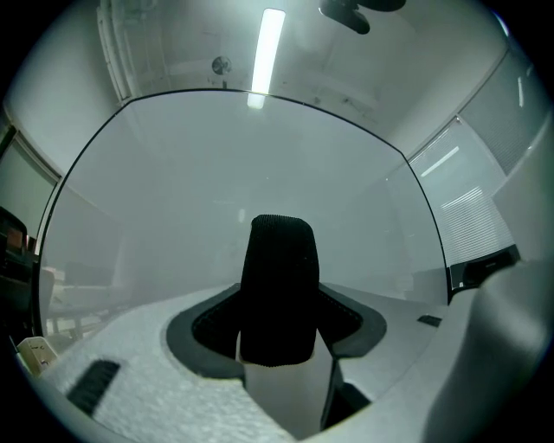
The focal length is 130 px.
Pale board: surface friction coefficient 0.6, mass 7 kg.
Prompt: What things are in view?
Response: Pale board, black gripper parts, ceiling light, window blinds

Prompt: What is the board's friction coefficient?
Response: 0.6

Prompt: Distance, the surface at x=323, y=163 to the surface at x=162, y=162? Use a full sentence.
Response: The straight-line distance between the surface at x=323, y=163 and the surface at x=162, y=162 is 26.9 centimetres.

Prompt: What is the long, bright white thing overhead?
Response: A ceiling light

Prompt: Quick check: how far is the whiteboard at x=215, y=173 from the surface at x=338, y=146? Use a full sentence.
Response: Between the whiteboard at x=215, y=173 and the surface at x=338, y=146, the distance is 27.4 centimetres.

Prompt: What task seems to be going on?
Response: The gripper seems to be facing a blank, pale board, perhaps to wipe or write on it.

